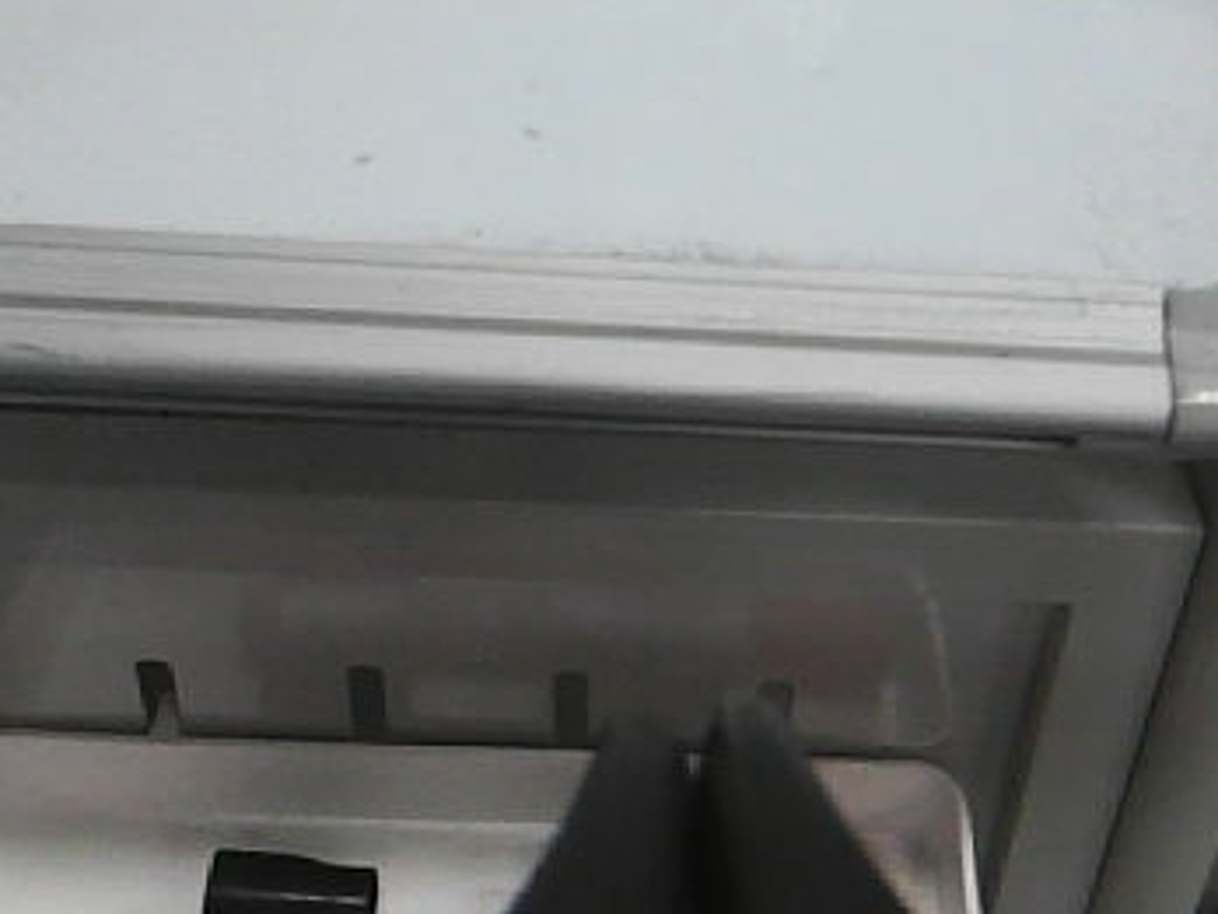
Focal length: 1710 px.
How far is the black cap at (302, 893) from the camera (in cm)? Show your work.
True span ≈ 3.2 cm
Edges: (208, 890), (376, 897)
Span in pixels = √((376 − 208)² + (897 − 890)²) = 168 px
Distance = focal length × true span ÷ span in pixels = 1710 × 3.2 ÷ 168 = 32.6 cm
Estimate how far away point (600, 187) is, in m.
0.227
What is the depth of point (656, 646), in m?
0.333
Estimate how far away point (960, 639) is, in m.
0.330
